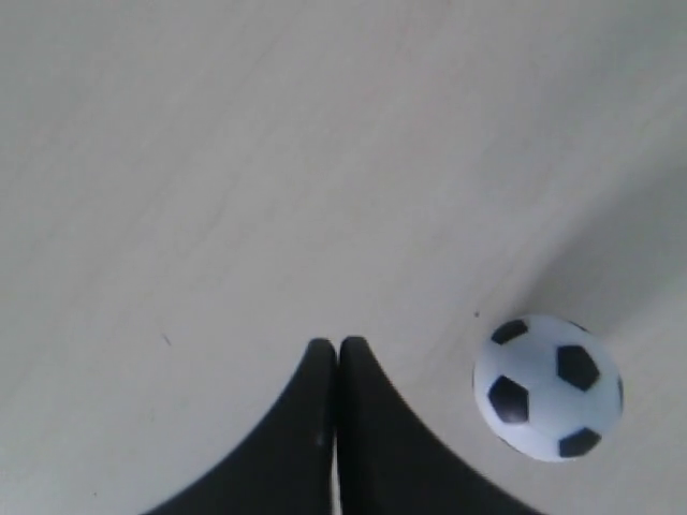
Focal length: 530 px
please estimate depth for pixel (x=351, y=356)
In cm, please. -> 10.5 centimetres.
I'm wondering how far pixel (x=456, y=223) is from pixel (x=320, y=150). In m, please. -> 0.044 metres.
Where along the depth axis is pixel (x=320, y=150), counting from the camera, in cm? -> 14.6 centimetres.
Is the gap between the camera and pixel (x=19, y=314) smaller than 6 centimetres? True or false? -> False.
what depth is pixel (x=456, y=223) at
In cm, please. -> 15.0 centimetres.
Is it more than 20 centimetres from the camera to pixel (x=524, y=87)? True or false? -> False.
